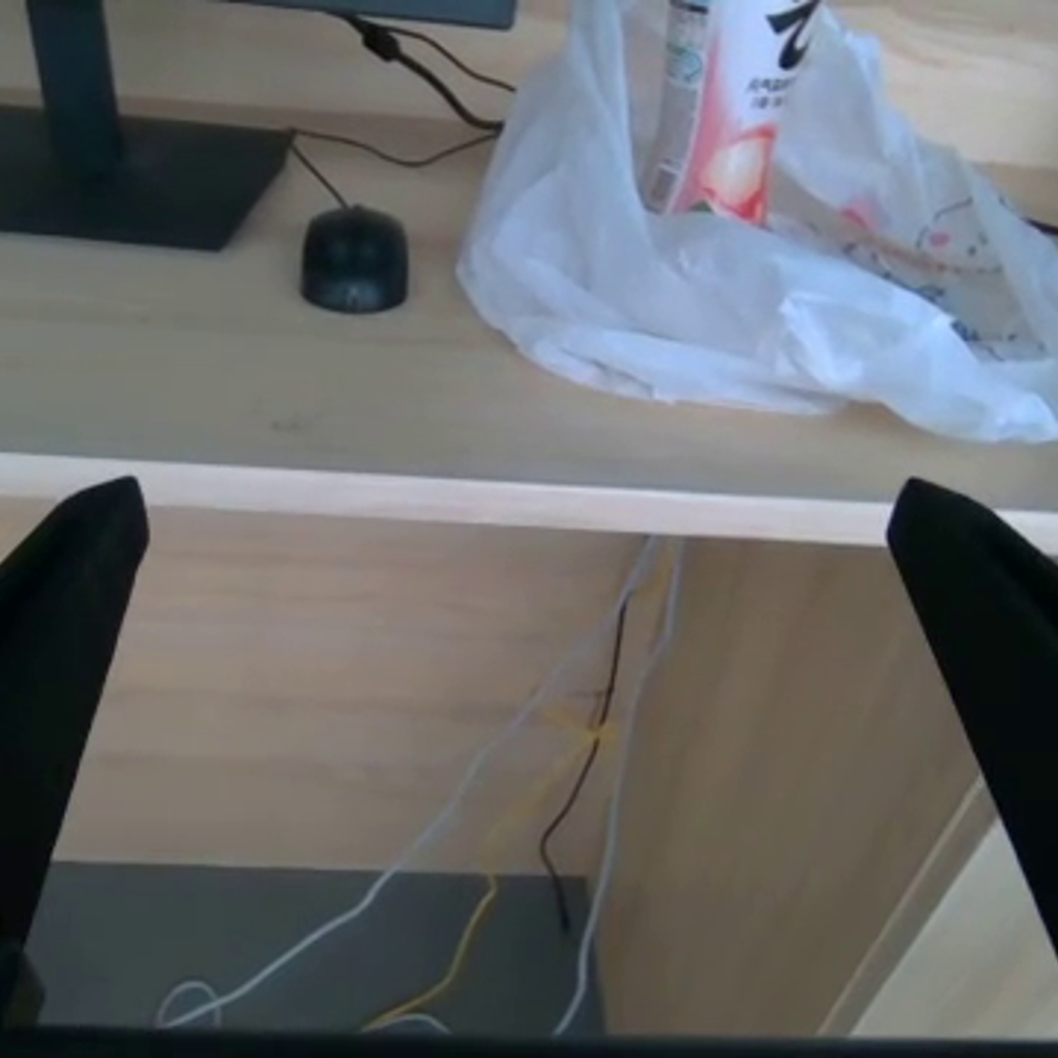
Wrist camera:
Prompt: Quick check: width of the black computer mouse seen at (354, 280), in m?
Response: 0.049 meters

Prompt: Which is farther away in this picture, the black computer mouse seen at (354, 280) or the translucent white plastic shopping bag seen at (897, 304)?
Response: The black computer mouse

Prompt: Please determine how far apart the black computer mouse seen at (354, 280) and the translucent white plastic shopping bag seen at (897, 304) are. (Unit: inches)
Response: 9.2 inches

